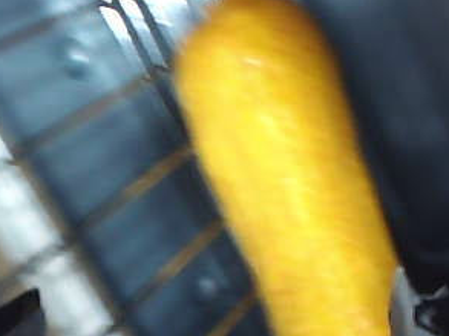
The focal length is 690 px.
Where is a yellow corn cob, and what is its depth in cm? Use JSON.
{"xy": [267, 115], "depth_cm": 18.0}
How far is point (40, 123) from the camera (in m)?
0.228
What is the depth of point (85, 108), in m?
0.242
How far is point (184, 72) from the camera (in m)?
0.194
